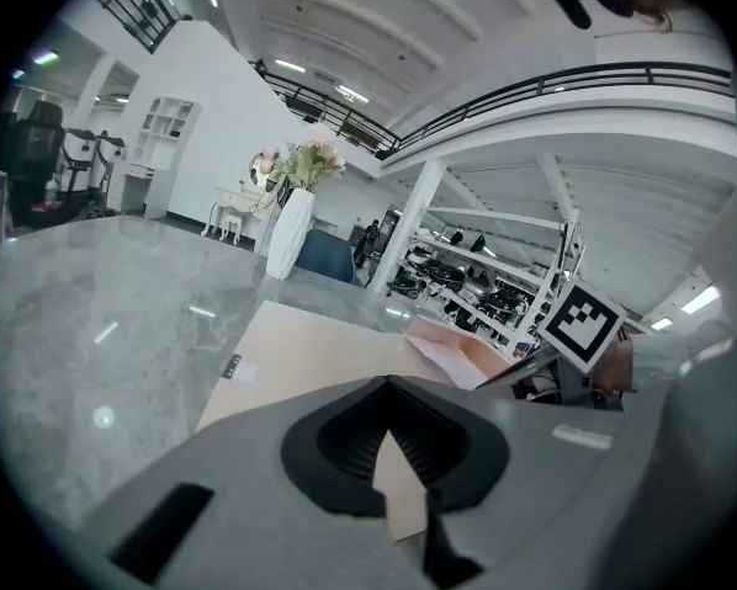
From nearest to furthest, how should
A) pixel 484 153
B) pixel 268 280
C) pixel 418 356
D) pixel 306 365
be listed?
pixel 306 365 < pixel 418 356 < pixel 268 280 < pixel 484 153

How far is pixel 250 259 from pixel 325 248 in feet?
2.427

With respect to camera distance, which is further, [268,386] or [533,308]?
[533,308]

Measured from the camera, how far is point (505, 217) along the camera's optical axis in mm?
1283

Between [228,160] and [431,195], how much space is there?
127.68 inches

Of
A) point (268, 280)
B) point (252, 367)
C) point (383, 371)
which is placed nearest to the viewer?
point (252, 367)

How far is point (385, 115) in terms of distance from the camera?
512.5 centimetres

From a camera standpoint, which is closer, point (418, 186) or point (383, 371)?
point (383, 371)

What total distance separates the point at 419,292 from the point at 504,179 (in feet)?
7.245

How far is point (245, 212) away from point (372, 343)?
10.374 ft

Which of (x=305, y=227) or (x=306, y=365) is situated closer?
(x=306, y=365)

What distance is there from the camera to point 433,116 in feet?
12.345

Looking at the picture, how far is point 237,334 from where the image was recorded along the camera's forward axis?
0.699 ft

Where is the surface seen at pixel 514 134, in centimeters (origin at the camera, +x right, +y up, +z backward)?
(136.2, 152.6, -110.0)

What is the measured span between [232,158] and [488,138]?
11.697 feet

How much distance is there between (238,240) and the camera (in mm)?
2588

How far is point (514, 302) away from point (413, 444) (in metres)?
1.573

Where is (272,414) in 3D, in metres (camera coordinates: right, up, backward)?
(-0.042, -0.053, -0.070)

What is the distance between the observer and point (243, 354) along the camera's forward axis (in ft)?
0.627

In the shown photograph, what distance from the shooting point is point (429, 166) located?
230.8cm

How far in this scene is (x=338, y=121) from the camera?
3.652 metres

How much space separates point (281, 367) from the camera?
7.92 inches

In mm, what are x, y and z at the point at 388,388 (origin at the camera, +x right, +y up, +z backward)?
(11, -54, -101)
